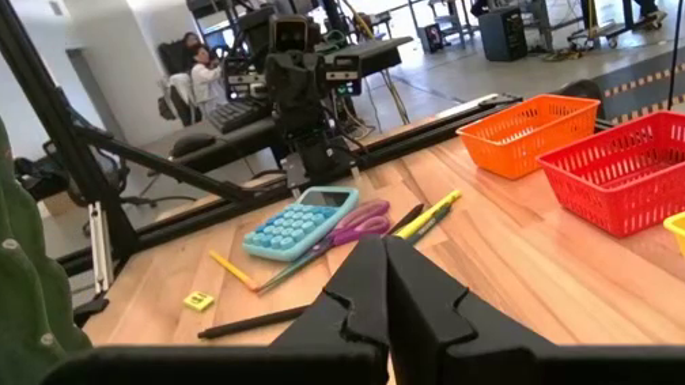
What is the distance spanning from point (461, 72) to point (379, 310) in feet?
14.739

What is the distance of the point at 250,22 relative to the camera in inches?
24.72

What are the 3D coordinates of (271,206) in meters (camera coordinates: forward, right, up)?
(0.767, -0.123, -0.023)

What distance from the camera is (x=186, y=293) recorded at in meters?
0.568

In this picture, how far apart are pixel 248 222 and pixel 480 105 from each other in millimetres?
486

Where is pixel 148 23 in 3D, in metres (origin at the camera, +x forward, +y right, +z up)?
(4.178, -1.865, 1.625)

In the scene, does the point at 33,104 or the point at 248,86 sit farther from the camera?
the point at 33,104

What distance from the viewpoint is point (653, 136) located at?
0.473 metres

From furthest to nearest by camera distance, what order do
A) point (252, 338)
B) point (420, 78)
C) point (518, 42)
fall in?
point (420, 78), point (518, 42), point (252, 338)

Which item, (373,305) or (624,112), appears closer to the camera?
(373,305)

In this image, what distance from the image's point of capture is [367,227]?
563mm

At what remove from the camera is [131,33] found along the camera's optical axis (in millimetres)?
4140

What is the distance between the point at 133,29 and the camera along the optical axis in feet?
13.563

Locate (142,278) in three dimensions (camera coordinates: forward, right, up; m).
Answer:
(0.663, -0.299, -0.128)

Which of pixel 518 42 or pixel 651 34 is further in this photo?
pixel 518 42

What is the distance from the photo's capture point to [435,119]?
0.839 m

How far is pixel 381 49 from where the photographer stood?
4.284 feet

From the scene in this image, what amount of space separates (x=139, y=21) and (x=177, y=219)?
4.093m

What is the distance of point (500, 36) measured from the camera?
12.826 ft

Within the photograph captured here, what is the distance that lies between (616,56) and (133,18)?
4167 mm

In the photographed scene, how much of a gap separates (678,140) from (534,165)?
152 mm

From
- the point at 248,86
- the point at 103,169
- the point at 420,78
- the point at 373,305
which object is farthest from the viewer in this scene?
the point at 420,78

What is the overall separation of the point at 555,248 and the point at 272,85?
376 millimetres
